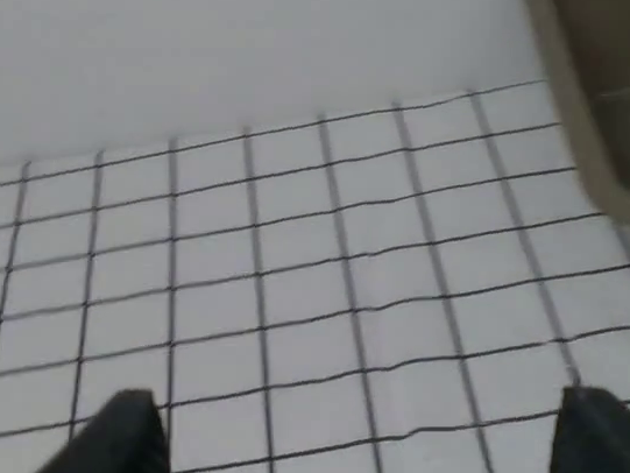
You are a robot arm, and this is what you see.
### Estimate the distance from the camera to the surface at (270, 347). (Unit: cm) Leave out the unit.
52.3

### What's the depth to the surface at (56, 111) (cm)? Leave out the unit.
64.6

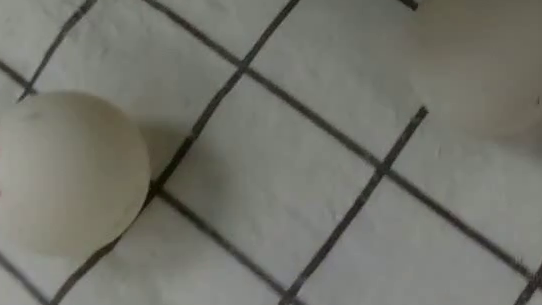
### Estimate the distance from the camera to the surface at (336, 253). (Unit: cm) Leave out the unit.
23.2

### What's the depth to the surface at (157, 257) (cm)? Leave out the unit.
24.5

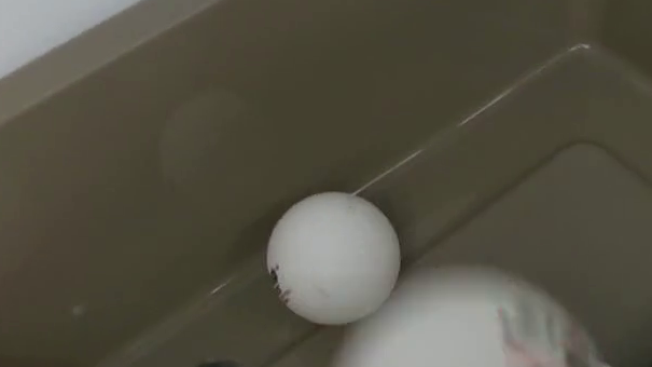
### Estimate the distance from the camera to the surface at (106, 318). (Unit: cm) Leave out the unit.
29.9

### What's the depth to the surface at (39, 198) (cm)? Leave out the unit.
26.1

